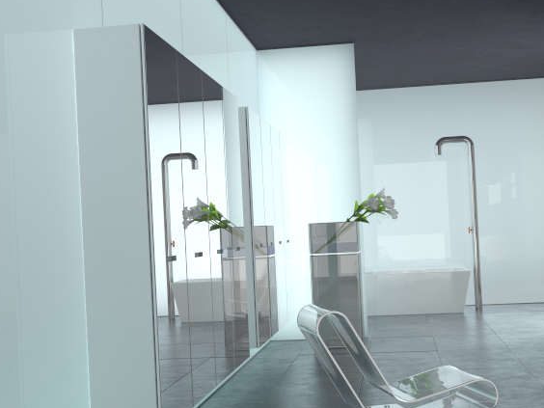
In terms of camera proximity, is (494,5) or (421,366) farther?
(494,5)

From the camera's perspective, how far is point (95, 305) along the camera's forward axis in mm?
4641

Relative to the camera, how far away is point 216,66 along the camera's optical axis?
8537 mm

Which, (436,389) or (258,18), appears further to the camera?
(258,18)

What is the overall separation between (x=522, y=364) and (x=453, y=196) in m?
6.44

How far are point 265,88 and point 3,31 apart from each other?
738 centimetres

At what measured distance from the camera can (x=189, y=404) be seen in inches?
203

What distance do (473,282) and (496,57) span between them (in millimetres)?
3989

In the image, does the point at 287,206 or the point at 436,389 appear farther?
the point at 287,206

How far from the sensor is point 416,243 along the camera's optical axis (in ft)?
47.8

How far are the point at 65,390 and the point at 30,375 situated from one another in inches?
16.6

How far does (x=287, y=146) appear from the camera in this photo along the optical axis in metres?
11.1

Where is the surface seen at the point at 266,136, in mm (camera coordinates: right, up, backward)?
(-54, 702, -8925)

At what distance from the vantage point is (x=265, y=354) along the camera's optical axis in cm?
986

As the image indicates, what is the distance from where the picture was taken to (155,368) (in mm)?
4596

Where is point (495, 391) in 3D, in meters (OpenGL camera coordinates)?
(1.54, -1.29, -5.84)

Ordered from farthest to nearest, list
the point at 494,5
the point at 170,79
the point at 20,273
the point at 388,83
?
the point at 388,83 > the point at 494,5 > the point at 170,79 > the point at 20,273

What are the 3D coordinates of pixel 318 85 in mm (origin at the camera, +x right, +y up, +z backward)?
(602, 1523, -11012)

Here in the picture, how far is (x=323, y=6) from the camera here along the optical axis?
30.0ft

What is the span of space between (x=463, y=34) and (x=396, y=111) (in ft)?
12.8

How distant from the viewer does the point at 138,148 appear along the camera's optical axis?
4.63 meters

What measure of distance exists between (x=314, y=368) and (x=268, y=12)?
383cm

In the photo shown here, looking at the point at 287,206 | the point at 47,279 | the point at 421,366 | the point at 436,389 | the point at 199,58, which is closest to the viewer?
the point at 47,279
